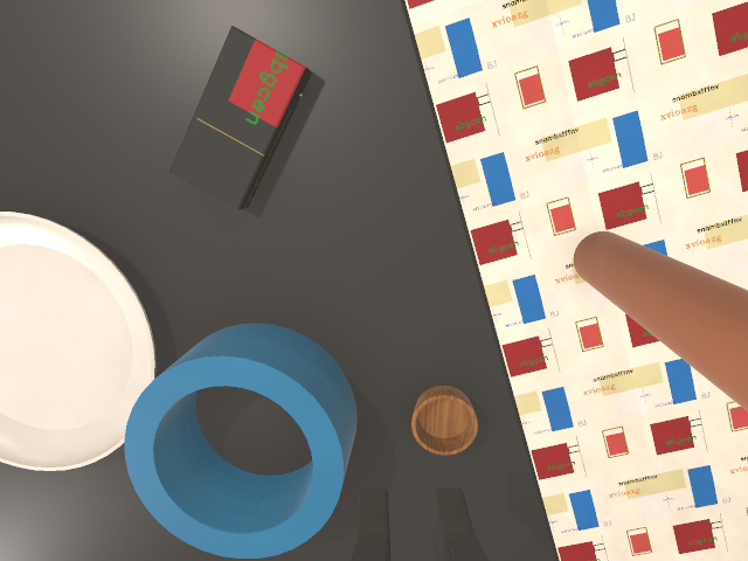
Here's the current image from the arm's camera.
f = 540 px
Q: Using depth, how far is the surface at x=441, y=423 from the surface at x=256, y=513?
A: 0.104 m
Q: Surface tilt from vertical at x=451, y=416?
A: 90°
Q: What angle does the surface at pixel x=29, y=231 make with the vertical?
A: 65°
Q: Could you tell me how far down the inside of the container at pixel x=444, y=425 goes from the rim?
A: 0.012 m
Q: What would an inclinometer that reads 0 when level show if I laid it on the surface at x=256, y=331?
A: 90°
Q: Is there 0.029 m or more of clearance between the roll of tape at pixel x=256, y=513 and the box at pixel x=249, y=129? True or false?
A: True
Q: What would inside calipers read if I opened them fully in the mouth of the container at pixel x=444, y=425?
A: 0.029 m
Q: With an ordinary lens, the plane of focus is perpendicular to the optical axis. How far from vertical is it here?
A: 76°
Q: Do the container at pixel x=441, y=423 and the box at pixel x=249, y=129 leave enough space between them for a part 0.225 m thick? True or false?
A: False
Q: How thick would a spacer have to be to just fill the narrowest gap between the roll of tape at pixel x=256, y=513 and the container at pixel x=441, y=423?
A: 0.030 m
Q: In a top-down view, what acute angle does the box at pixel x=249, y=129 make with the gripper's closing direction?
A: 61°
